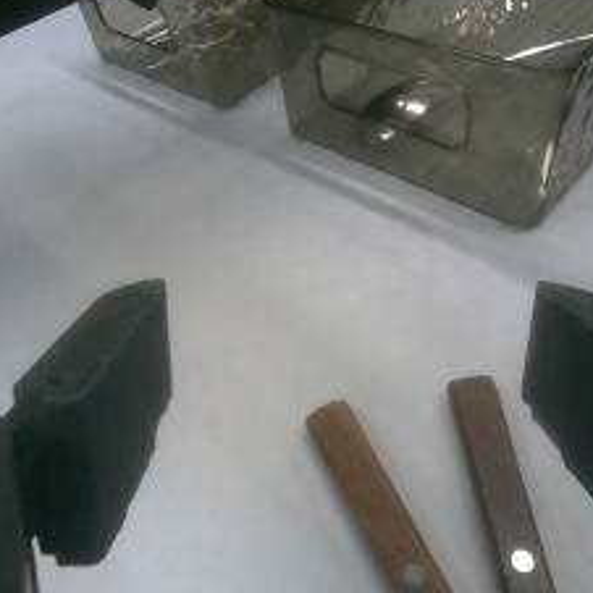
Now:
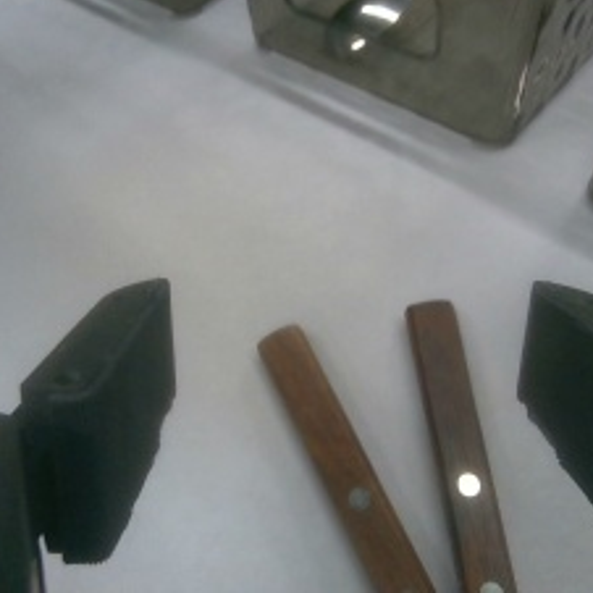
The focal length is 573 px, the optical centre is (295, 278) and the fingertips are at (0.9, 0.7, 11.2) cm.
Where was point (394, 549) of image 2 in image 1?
out of view
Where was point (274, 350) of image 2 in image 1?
[321, 425]
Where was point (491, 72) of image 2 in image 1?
[517, 160]
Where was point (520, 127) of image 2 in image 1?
[546, 210]
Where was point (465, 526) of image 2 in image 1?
out of view
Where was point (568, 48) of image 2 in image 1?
[587, 138]
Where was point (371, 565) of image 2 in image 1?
out of view
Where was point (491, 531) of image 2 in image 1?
out of view
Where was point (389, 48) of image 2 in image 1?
[419, 139]
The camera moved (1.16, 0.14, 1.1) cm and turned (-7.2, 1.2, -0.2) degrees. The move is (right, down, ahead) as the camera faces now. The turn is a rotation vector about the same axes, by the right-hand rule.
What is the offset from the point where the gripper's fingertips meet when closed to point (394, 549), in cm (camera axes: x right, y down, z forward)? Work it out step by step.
Match in image 1: out of view, so can't triangulate
Depth by eye ≈ 14.8 cm
Right of the camera = (x − centre x) × depth / focal length = (394 − 295) × 14.8 / 573 = 2.6 cm
Down from the camera = (y − centre y) × depth / focal length = (549 − 278) × 14.8 / 573 = 7.0 cm
Offset = (right, down, depth) − fingertips = (2.6, 7.0, 14.8) − (0.9, 0.7, 11.2) = (1.7, 6.3, 3.6) cm
Between the fingers? no
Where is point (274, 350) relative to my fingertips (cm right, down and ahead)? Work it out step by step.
Match in image 1: (321, 425)
Lens distortion: small
With the camera's turn undone = (321, 425) rotated by (7.2, -1.2, 0.2) degrees = (308, 350)
Disparity in x = 308 − 274 = 34 px
Pixels from centre = 308 − 295 = 13 px
Depth = (focal length × move right − pixels from centre × move ahead) / disparity = (573 × 1.16 − 13 × 1.1) / 34 = (664.68 − 14.3) / 34 = 650.38 / 34 = 19.1 cm
Right of the camera = (x − centre x) × depth / focal length = (274 − 295) × 19.1 / 573 = -0.7 cm
Down from the camera = (y − centre y) × depth / focal length = (350 − 278) × 19.1 / 573 = 2.4 cm
Offset = (right, down, depth) − fingertips = (-0.7, 2.4, 19.1) − (0.9, 0.7, 11.2) = (-1.6, 1.7, 7.9) cm
Between the fingers? no
